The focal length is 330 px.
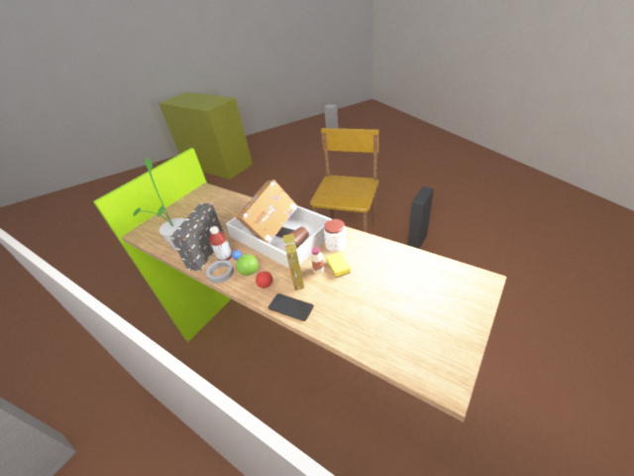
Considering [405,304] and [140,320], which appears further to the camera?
[140,320]

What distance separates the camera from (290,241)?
1.101m

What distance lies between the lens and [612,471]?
4.576 ft

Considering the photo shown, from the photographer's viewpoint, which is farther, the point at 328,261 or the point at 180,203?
the point at 180,203

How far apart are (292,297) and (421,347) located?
17.65 inches

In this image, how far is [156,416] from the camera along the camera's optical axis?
5.829 feet

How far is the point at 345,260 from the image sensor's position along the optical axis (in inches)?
48.17

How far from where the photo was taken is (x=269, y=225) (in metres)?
1.310

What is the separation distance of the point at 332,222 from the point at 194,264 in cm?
56.8

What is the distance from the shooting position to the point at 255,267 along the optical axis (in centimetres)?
122.9

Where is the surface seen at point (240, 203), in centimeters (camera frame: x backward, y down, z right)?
(-165.4, -17.4, -39.0)

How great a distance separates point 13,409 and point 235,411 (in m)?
1.608

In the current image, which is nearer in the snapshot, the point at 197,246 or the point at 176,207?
the point at 197,246

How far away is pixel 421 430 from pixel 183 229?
1450 mm

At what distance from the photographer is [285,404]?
175.4cm

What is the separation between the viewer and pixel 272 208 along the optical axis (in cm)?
131.2

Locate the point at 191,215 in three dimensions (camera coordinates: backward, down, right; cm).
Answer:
(-130.0, -8.9, -50.1)

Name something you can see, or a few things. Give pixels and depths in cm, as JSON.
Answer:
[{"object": "bottle", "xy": [220, 244], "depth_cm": 127.8}, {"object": "box", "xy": [196, 236], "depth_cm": 126.5}, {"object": "jar", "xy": [335, 235], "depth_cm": 124.8}]
